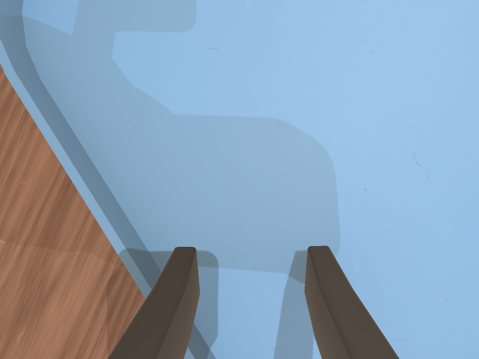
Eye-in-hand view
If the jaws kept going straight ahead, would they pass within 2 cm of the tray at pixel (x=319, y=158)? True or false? false
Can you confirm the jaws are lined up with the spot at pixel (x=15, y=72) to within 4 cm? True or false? false
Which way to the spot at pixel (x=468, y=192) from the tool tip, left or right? right
